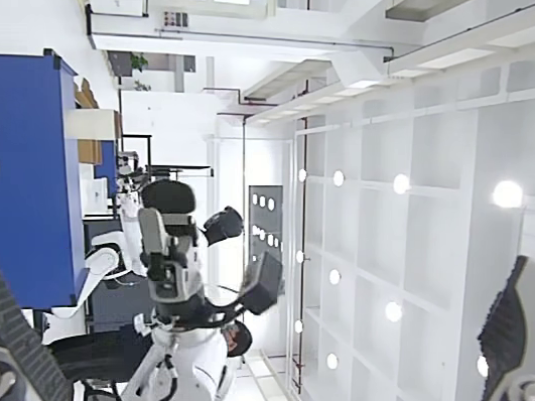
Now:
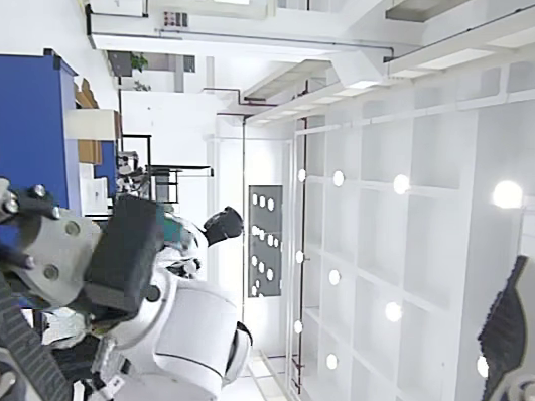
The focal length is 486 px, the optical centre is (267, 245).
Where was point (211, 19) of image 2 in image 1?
[211, 19]
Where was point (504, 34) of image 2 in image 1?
[504, 34]
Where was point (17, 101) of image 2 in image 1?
[17, 101]
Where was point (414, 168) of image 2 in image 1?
[414, 168]
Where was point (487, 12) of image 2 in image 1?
[487, 12]
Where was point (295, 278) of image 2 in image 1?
[295, 278]
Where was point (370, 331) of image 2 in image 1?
[370, 331]
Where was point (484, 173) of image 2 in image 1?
[484, 173]
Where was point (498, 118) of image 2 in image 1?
[498, 117]
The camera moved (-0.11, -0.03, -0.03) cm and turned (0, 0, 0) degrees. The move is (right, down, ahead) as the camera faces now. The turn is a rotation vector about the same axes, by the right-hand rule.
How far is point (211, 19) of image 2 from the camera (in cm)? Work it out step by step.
In image 1: (211, 19)
Lens distortion: small
Corrected for the turn = (211, 19) rotated by (0, 0, 0) degrees = (211, 19)
Shift in x = 211 - 211 = 0 px, too small to triangulate
Depth by eye: about 714.5 cm
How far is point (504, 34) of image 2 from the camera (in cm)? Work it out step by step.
In image 1: (504, 34)
Lens distortion: small
Corrected for the turn = (504, 34) rotated by (0, 0, 0) degrees = (504, 34)
Shift in x = 504 - 504 = 0 px, too small to triangulate
Depth by eye: about 570.6 cm
